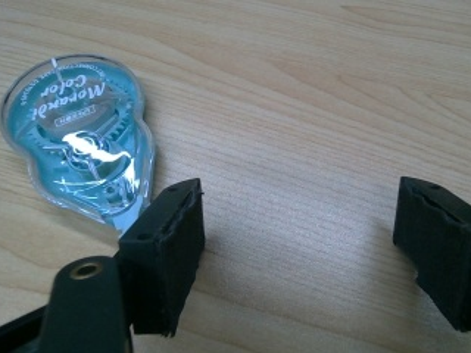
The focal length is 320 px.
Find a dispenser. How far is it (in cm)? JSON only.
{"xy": [81, 138], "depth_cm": 11.7}
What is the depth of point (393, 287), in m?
0.10
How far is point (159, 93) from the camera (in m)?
0.14
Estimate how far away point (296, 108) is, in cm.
13.8
